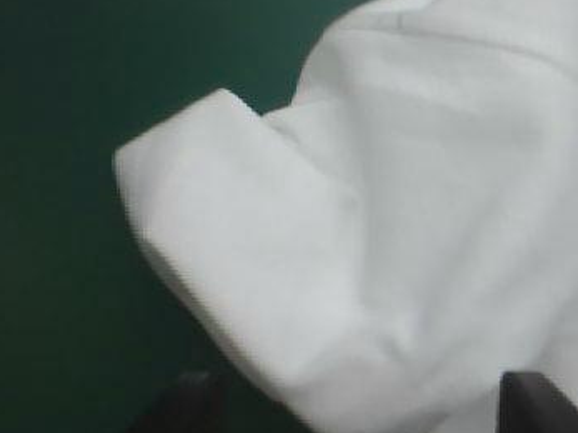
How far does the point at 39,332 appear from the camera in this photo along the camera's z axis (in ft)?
0.874

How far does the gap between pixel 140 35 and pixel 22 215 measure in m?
0.070

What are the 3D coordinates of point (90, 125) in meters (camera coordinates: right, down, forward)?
(-0.064, -0.029, 0.273)

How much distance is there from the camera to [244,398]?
0.246 m

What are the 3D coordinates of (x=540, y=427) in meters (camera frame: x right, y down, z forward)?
(0.030, 0.025, 0.095)

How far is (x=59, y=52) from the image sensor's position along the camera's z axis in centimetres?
28.1

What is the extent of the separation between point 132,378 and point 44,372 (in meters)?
0.029

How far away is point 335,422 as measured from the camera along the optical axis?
0.582 ft

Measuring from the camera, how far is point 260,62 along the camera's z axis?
0.857 ft

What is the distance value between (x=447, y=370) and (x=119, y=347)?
0.120 m

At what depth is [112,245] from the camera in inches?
10.41

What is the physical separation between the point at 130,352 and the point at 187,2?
0.113m

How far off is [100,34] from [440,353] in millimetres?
167

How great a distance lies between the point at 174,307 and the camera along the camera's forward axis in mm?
256

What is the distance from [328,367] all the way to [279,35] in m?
0.123

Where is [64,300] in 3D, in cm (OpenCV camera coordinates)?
(-7.0, 2.6, 26.6)

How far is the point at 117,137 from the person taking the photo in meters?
0.270

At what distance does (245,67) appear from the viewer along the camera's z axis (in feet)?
0.861
